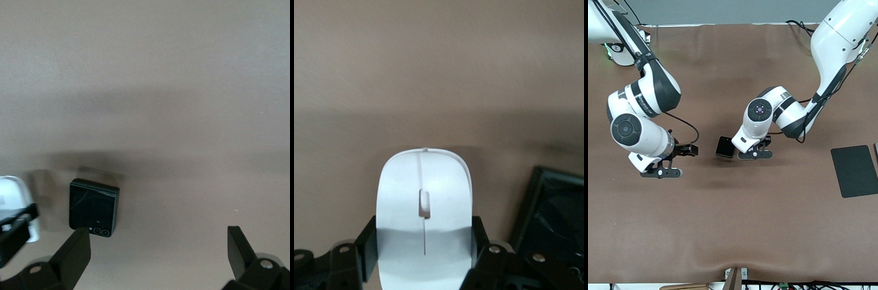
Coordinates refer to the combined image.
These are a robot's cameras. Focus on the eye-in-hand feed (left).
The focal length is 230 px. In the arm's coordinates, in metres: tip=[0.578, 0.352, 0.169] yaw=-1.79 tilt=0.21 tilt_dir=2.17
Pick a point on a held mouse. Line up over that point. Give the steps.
Held mouse: at (6, 203)
Going straight down, the gripper lands at: (182, 156)
Gap right in the image ≈ -0.256 m
Gap up in the image ≈ -0.067 m
Image right, in the arm's axes = (cos(yaw), sin(yaw)) = (cos(-1.79), sin(-1.79)) = (-0.217, -0.976)
Image up, in the arm's axes = (-sin(yaw), cos(yaw)) = (0.976, -0.217)
Move = gap right * image right + gap up * image up = -0.256 * (-0.217, -0.976) + (-0.067) * (0.976, -0.217) = (-0.010, 0.264) m
New position = tip + move = (0.578, 0.352) + (-0.010, 0.264) = (0.568, 0.616) m
Length of the move = sqrt((-0.010)^2 + 0.264^2) = 0.264 m
Lined up before moving (within 0.02 m)? 0.264 >= 0.02, so no
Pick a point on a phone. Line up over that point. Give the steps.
Phone: at (95, 206)
Going straight down, the gripper lands at: (182, 156)
Gap right in the image ≈ -0.129 m
Gap up in the image ≈ -0.077 m
Image right, in the arm's axes = (cos(yaw), sin(yaw)) = (cos(-1.79), sin(-1.79)) = (-0.217, -0.976)
Image up, in the arm's axes = (-sin(yaw), cos(yaw)) = (0.976, -0.217)
Move = gap right * image right + gap up * image up = -0.129 * (-0.217, -0.976) + (-0.077) * (0.976, -0.217) = (-0.047, 0.143) m
New position = tip + move = (0.578, 0.352) + (-0.047, 0.143) = (0.531, 0.495) m
Length of the move = sqrt((-0.047)^2 + 0.143^2) = 0.151 m
Lined up before moving (within 0.02 m)? 0.151 >= 0.02, so no
